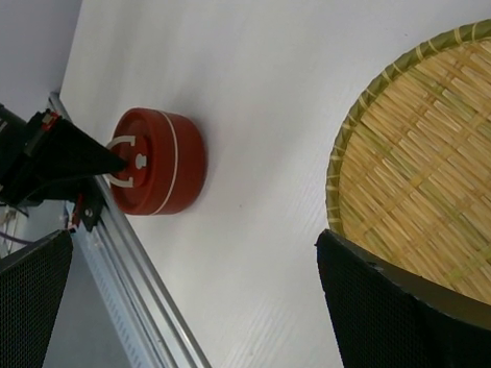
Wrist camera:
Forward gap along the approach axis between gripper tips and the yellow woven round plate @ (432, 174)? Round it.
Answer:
8 cm
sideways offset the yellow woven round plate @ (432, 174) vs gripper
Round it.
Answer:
right 14 cm
